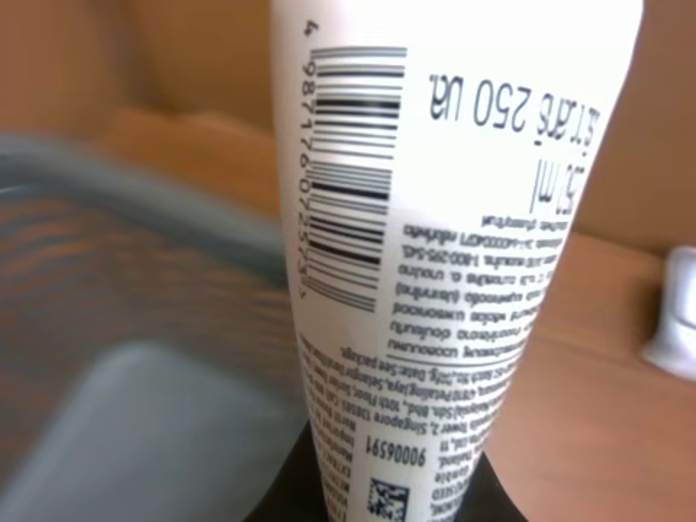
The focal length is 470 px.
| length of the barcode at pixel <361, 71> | 3.1 centimeters |
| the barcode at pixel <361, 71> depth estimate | 5.3 centimeters |
